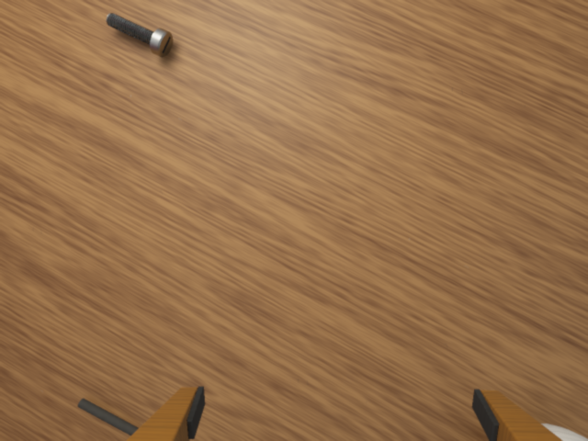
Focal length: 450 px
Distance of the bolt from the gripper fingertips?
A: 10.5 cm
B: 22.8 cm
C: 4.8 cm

B

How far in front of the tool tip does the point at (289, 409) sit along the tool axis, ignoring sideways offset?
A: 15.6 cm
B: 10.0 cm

B

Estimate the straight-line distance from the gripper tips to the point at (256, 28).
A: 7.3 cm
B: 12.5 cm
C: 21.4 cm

C

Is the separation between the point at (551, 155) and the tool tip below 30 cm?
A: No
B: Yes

B

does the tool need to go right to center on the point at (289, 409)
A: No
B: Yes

A

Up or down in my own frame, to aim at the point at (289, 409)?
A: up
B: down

B

